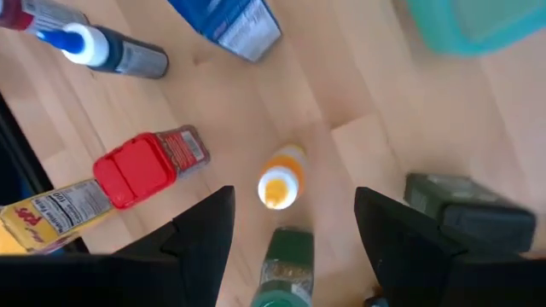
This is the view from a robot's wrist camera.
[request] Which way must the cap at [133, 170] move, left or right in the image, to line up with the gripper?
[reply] right
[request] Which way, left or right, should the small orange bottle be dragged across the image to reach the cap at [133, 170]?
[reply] left
